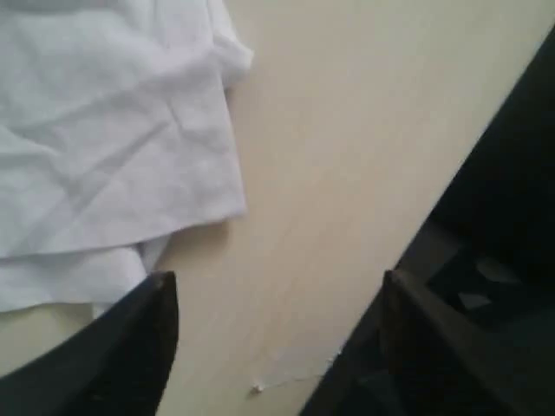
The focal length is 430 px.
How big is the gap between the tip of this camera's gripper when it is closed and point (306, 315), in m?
0.097

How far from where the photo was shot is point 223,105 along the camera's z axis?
0.191m

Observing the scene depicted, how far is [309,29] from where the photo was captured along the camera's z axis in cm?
18.6

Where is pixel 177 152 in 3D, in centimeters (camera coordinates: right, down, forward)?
(-4.5, -1.7, 19.5)

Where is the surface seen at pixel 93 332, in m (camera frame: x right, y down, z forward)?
(-0.036, 0.028, 0.084)

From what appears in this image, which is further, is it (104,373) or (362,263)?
(362,263)

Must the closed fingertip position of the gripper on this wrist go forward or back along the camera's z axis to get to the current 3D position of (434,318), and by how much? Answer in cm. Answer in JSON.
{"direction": "back", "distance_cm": 3.0}

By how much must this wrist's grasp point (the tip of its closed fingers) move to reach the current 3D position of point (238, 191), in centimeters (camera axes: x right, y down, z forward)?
(-1.9, -3.1, 7.7)

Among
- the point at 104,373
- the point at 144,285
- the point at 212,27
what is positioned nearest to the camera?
the point at 104,373

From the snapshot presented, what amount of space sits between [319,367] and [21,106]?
0.191 metres

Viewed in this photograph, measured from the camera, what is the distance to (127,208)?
0.200 meters

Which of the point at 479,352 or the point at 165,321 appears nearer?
the point at 479,352

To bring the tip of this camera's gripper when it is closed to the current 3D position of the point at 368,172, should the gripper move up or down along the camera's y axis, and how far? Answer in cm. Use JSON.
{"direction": "up", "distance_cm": 3.9}

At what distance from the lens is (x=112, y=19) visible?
18.9cm

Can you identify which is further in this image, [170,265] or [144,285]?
[170,265]

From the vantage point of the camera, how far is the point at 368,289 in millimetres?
208

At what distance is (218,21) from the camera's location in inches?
7.31

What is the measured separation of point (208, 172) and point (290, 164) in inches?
1.49

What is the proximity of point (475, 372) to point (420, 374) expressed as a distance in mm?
24

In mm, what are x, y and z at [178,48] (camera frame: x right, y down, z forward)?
(-43, -61, 187)

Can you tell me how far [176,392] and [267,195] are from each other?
0.382ft

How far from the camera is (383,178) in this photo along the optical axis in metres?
0.197

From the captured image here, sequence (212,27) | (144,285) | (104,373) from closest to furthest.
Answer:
(104,373), (144,285), (212,27)

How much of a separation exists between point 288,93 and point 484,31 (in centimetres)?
8.6

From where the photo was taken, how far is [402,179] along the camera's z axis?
19.8 cm

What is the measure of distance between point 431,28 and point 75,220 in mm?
181

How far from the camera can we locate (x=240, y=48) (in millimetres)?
186
